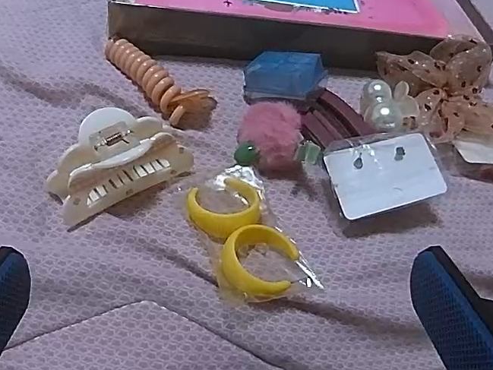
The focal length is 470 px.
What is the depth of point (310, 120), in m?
0.273
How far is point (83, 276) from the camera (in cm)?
20.0
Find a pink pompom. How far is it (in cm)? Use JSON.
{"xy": [270, 126], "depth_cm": 25.1}
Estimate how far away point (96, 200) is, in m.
0.226
